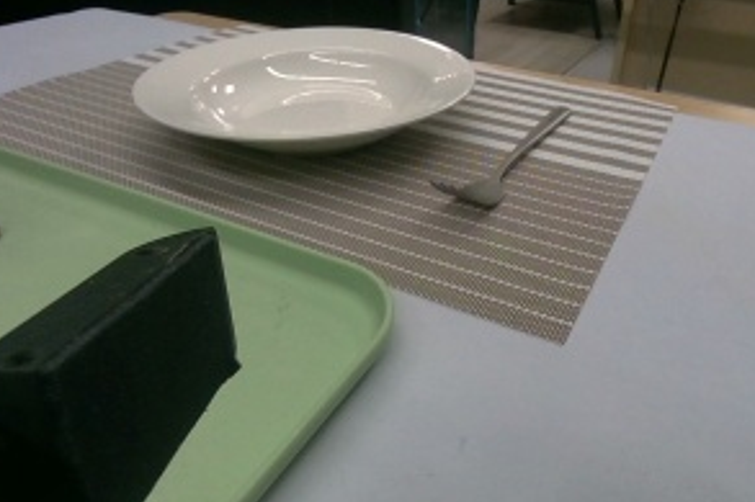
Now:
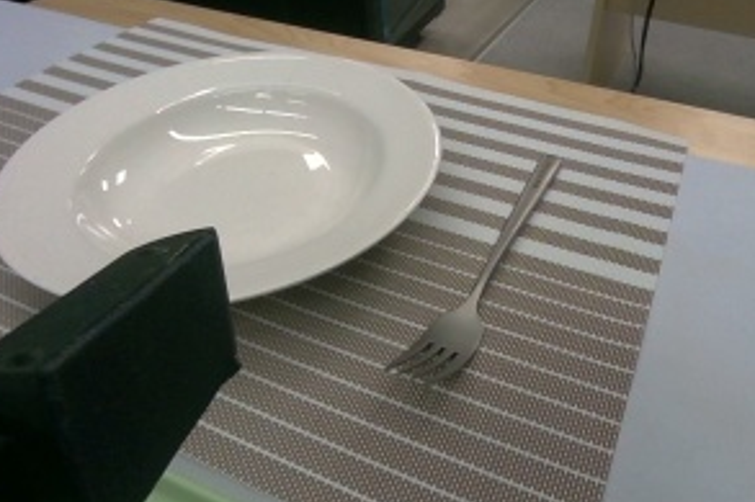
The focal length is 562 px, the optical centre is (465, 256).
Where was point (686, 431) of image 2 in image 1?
[663, 252]
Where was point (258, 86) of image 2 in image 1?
[331, 48]
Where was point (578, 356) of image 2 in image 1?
[579, 211]
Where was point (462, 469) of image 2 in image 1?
[485, 262]
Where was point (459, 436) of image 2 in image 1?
[484, 245]
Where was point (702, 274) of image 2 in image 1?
[683, 174]
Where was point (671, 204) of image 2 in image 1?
[660, 137]
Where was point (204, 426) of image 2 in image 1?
[287, 231]
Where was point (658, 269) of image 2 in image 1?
[646, 170]
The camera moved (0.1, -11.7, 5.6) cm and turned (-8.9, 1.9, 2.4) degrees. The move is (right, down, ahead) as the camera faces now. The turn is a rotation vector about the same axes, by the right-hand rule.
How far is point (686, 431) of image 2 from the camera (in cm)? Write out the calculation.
Match in image 1: (663, 252)
Lens distortion: small
With the camera's turn undone = (663, 252) rotated by (8.9, -1.9, -2.4) degrees = (643, 156)
Parallax in y = 156 − 431 = -275 px
Pixels from centre = 156 − 256 = -100 px
Depth = (focal length × move down − pixels from centre × move ahead) ÷ parallax = (562 × (-11.7) − (-100) × 5.6) ÷ (-275) = (-6575.4 − (-560)) ÷ (-275) = -6015.4 ÷ (-275) = 21.9 cm
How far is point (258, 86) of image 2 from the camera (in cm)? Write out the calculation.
Match in image 1: (331, 48)
Lens distortion: small
With the camera's turn undone = (331, 48) rotated by (8.9, -1.9, -2.4) degrees = (289, -54)
Parallax in y = -54 − 86 = -140 px
Pixels from centre = -54 − 256 = -310 px
Depth = (focal length × move down − pixels from centre × move ahead) ÷ parallax = (562 × (-11.7) − (-310) × 5.6) ÷ (-140) = (-6575.4 − (-1736)) ÷ (-140) = -4839.4 ÷ (-140) = 34.6 cm
